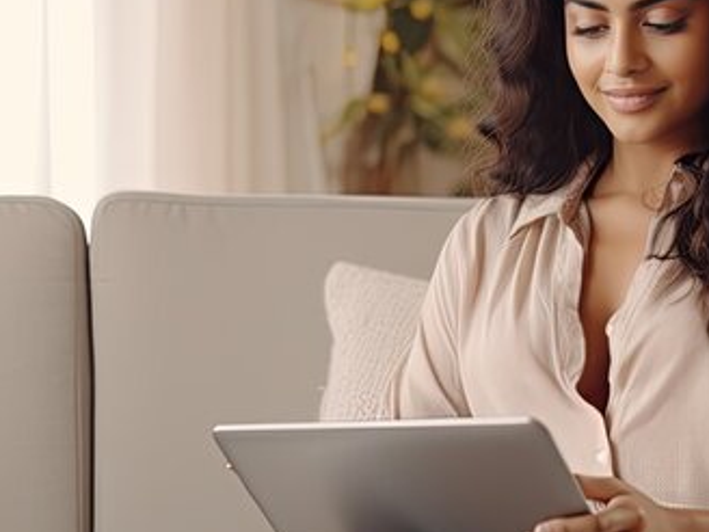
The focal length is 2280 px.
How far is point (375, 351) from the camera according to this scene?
230 cm

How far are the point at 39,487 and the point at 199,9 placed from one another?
5.24 feet

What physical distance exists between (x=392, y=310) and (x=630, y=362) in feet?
1.43

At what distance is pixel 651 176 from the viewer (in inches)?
80.3

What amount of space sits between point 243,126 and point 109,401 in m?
1.58

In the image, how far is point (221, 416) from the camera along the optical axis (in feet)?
7.99

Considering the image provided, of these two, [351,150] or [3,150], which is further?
[351,150]

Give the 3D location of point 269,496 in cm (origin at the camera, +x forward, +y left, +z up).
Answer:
(184, 7, -18)

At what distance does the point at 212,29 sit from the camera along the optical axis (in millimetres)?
3920

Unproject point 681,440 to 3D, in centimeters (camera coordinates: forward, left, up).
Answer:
(191, -27, -15)

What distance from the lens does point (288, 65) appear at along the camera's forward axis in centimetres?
422

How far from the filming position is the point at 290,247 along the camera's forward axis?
2.50m

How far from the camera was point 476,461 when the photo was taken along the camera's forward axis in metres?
1.60

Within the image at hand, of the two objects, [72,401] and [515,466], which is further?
[72,401]

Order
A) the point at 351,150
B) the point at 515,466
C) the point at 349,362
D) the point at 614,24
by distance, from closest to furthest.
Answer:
1. the point at 515,466
2. the point at 614,24
3. the point at 349,362
4. the point at 351,150

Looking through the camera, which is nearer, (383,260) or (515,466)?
(515,466)

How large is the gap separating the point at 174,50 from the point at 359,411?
5.50 feet

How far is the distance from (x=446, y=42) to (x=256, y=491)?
97.0 inches

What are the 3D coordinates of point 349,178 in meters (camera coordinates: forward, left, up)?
(4.29, 0.01, 0.16)

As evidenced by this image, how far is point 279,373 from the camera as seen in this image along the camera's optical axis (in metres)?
2.45

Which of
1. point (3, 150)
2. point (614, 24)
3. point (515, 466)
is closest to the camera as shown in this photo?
point (515, 466)

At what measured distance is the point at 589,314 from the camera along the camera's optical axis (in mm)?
2037

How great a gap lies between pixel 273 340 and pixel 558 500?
0.89 metres
